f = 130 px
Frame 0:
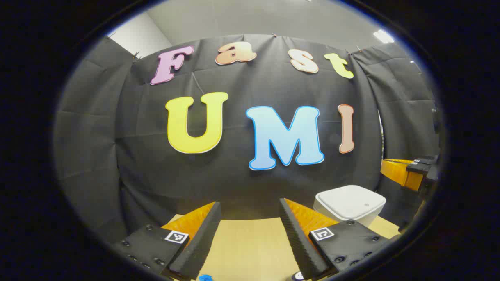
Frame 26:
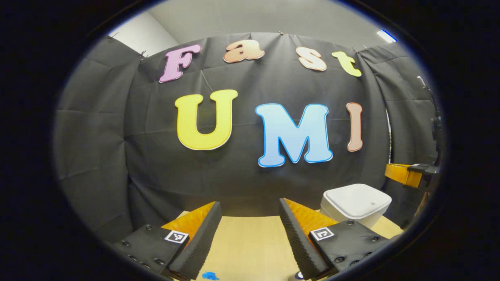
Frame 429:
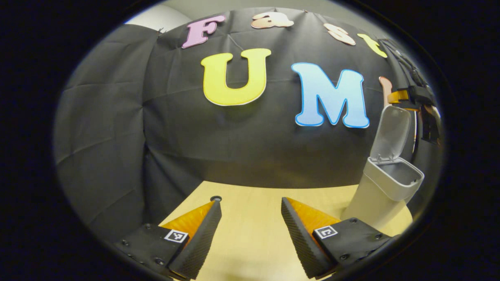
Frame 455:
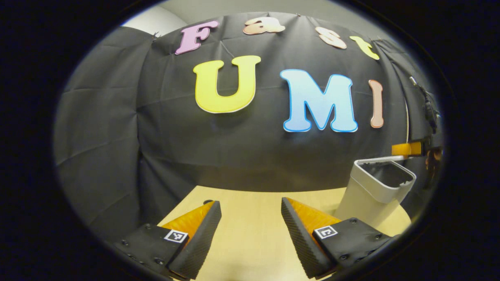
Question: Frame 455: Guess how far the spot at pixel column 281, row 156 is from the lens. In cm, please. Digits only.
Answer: 57.9

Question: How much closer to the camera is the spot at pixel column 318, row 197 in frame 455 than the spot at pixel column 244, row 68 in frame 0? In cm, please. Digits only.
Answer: 8.4

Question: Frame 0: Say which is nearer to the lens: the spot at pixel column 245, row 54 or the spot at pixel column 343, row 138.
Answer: spot at pixel column 343, row 138

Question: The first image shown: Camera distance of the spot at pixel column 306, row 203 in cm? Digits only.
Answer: 59.1

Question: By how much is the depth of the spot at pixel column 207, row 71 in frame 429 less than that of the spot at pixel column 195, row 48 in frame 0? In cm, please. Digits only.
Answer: 8.7

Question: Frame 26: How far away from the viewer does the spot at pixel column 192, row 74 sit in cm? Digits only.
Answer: 62.7

